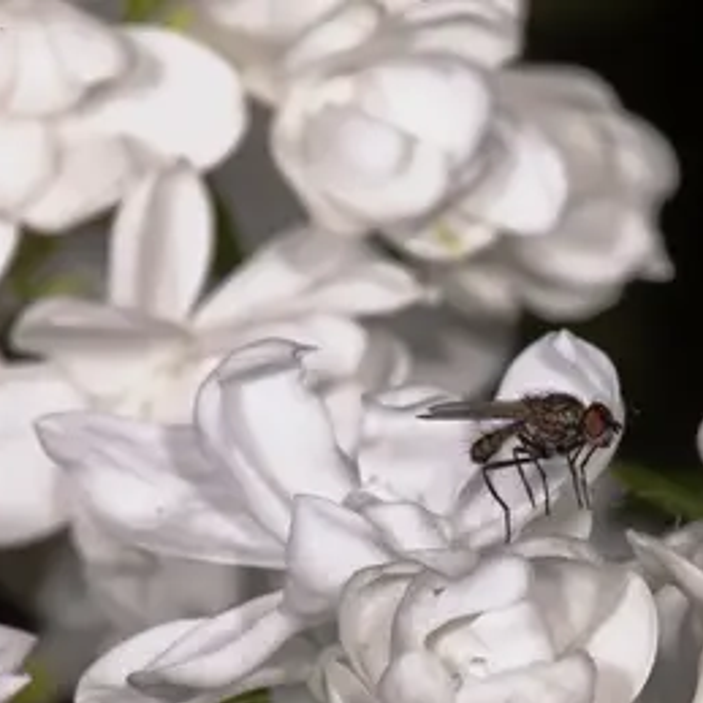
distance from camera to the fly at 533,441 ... 5.4 inches
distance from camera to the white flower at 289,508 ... 5.4 inches
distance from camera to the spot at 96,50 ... 5.9 inches
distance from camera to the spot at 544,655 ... 5.0 inches
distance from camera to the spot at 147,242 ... 6.0 inches
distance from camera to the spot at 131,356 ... 6.1 inches
